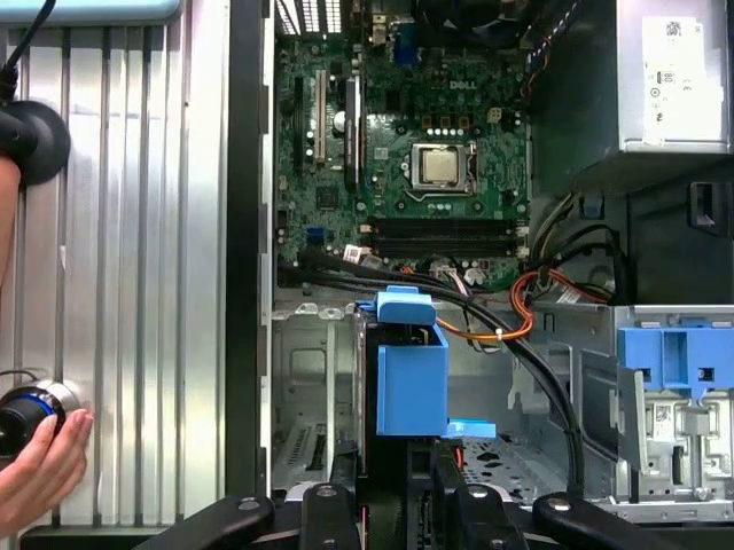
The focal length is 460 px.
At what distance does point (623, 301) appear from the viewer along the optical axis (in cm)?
44.0

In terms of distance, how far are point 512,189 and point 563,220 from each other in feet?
0.218

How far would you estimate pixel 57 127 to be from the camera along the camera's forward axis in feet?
1.446

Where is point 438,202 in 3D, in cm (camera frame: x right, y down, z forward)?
(6.9, -7.6, 44.1)

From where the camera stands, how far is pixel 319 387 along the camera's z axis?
44.5cm

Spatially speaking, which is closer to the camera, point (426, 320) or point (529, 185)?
point (426, 320)

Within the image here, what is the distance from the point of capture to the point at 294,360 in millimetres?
444

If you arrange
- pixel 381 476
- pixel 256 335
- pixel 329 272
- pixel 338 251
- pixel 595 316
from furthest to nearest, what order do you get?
pixel 338 251
pixel 329 272
pixel 595 316
pixel 256 335
pixel 381 476

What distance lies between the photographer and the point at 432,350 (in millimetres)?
127

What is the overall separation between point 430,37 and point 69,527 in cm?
56.9

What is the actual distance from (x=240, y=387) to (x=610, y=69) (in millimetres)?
328

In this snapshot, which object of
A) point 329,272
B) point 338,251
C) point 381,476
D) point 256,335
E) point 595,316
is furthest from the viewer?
point 338,251

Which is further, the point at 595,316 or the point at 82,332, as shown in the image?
the point at 82,332

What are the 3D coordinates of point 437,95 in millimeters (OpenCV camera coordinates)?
(69, -182, 443)

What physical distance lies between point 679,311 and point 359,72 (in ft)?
0.988

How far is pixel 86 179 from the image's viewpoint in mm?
445

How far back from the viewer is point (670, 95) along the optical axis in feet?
1.004

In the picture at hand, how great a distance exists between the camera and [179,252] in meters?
0.448

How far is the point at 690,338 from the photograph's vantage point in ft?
0.943

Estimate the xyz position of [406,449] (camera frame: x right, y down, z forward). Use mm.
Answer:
(11, 49, 131)

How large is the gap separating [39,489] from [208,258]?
0.826ft

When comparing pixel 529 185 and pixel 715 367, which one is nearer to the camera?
pixel 715 367

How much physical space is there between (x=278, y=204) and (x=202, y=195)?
8.2 centimetres
